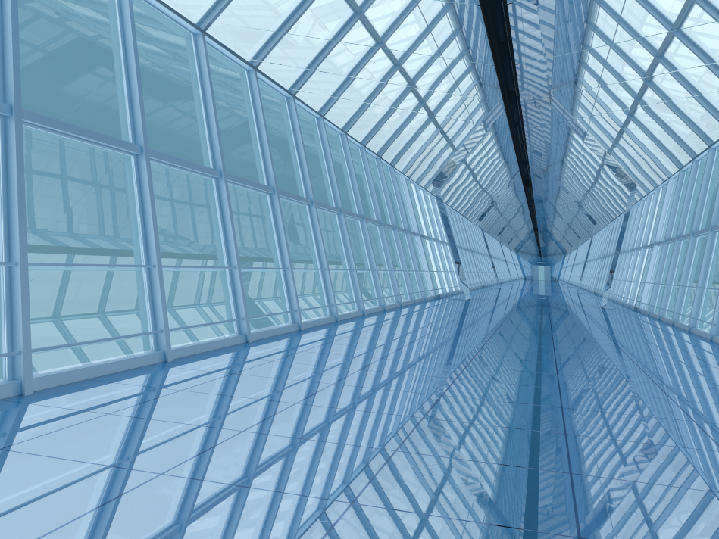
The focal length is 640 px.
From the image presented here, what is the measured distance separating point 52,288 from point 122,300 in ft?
22.3

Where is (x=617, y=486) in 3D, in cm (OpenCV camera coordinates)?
(139, 110, 395)

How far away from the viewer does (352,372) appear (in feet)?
23.7

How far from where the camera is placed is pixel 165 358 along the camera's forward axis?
7331 millimetres

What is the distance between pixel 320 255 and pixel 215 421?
8.42m

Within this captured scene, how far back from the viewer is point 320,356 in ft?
27.0

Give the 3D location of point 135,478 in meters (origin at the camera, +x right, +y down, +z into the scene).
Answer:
(-1.11, 0.98, 3.66)

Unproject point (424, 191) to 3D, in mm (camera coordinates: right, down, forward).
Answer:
(2535, -2929, 25267)

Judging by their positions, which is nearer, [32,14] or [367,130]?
[367,130]

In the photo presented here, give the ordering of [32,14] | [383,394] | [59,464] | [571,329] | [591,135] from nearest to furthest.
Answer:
[59,464], [383,394], [591,135], [571,329], [32,14]

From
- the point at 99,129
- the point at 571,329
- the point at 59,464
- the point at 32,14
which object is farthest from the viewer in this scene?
the point at 32,14

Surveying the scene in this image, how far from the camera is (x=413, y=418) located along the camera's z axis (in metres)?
5.31

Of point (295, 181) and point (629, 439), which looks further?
point (295, 181)

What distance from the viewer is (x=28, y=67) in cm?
4697

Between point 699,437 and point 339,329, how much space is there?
22.9 ft

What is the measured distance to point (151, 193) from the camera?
7448mm

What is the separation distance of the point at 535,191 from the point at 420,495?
60.8ft

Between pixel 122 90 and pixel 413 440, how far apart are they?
44.6 meters

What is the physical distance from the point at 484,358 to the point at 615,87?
175 inches

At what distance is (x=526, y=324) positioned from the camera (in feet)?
48.7

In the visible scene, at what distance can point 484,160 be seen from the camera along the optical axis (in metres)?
16.1

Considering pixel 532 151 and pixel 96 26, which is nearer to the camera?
pixel 532 151

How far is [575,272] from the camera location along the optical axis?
198 ft
